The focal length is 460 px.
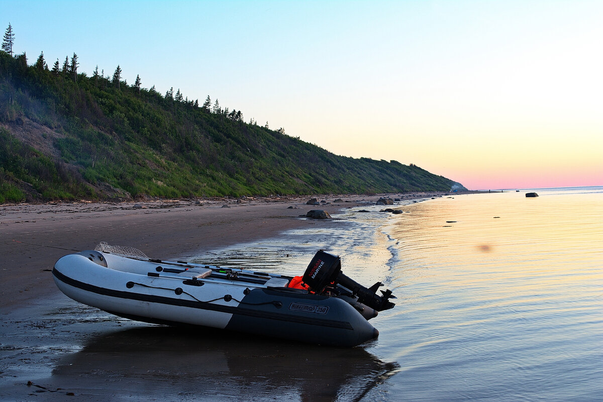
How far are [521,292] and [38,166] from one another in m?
20.6

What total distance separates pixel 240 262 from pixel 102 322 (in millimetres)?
3656

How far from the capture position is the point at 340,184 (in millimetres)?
65938

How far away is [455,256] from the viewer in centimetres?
977

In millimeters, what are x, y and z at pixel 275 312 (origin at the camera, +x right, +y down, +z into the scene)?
(-267, 1150, 4762)

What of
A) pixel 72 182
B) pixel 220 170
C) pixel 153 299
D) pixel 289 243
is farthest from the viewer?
pixel 220 170

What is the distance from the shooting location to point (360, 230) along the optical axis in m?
15.6

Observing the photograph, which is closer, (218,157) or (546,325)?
(546,325)

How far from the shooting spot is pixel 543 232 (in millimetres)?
13727

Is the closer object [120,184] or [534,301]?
[534,301]

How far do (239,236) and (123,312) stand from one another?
25.9ft

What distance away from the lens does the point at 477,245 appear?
447 inches

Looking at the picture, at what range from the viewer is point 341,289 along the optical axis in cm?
543

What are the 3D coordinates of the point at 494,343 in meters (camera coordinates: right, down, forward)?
(1.96, 1.45, 4.66)

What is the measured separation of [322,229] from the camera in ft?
50.3

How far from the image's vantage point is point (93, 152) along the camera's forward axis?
2583cm

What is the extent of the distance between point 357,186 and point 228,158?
99.1 ft

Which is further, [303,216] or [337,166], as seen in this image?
[337,166]

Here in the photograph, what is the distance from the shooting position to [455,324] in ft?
17.3

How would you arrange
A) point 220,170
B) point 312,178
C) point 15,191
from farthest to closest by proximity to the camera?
point 312,178, point 220,170, point 15,191

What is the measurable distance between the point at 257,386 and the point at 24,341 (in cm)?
238

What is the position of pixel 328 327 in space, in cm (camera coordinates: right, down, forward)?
(27, 127, 462)

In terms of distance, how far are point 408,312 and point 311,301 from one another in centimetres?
165
